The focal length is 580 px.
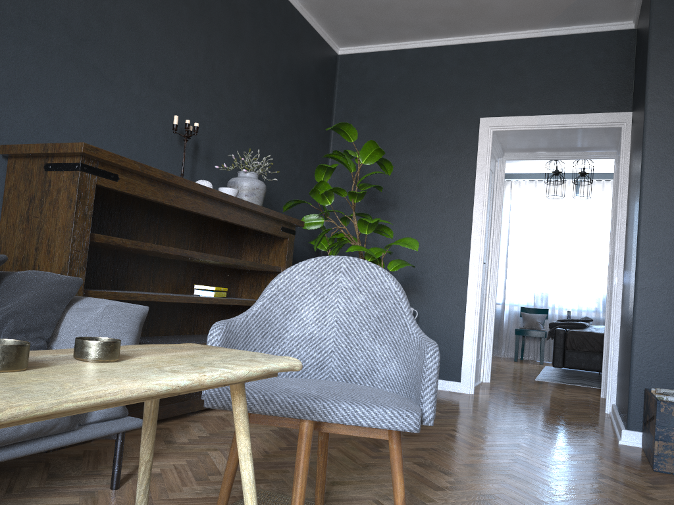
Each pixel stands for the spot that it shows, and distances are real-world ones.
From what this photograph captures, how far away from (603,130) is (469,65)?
123 cm

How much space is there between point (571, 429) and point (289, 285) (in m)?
2.50

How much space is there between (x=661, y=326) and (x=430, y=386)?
2.32 m

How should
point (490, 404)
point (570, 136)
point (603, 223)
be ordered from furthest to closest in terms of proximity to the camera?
1. point (603, 223)
2. point (570, 136)
3. point (490, 404)

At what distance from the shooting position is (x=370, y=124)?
17.3 ft

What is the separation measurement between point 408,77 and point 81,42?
123 inches

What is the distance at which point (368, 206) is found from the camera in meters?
5.22

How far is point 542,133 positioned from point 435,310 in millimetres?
1771

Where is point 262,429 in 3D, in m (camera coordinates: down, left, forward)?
(0.82, 0.36, 2.85)

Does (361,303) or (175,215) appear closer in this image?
(361,303)

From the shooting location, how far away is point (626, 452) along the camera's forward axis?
3.05m

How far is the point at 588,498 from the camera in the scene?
2201mm

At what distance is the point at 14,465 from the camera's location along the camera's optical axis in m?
2.01

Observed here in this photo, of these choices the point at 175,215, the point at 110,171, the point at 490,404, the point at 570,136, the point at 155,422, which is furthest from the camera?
the point at 570,136

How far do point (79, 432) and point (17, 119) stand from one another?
1.47 metres

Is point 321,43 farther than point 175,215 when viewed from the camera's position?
Yes

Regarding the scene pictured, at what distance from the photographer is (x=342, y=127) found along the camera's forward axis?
13.5 feet

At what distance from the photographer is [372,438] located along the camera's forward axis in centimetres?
286

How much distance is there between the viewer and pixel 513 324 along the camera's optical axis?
9.02m

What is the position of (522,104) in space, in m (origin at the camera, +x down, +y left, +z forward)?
(-1.29, -1.52, 4.78)

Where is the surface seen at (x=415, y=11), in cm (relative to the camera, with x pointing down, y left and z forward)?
(-199, -63, 465)

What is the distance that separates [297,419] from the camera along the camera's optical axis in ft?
5.46

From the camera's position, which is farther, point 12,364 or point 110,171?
point 110,171
